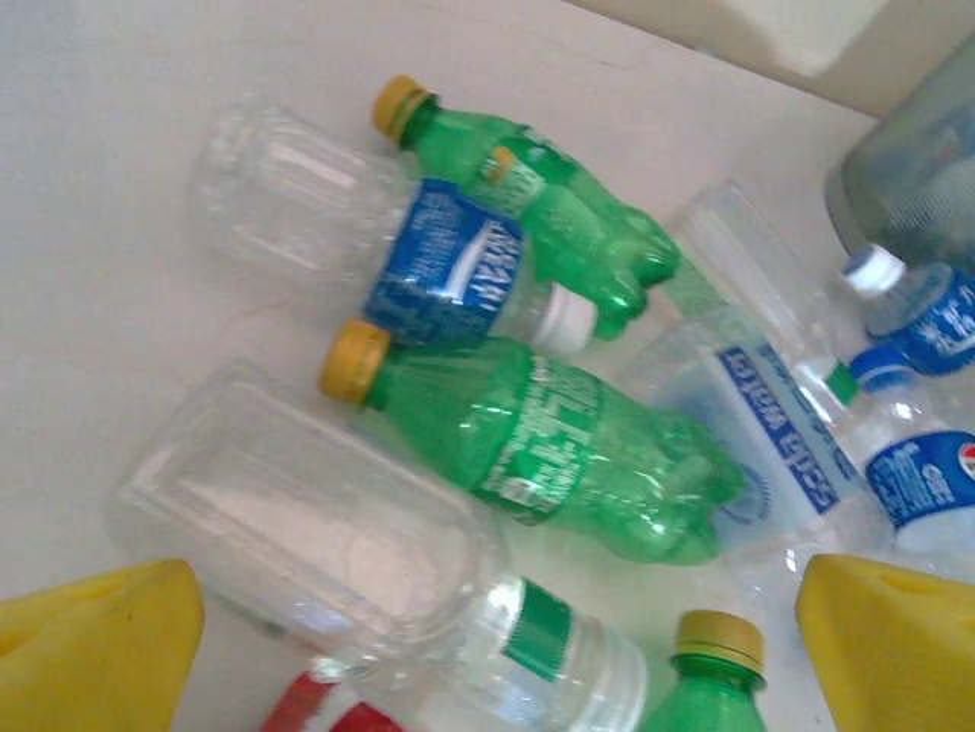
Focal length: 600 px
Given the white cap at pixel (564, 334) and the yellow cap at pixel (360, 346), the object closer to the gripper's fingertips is the yellow cap.
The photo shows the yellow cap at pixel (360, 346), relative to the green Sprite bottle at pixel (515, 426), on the left.
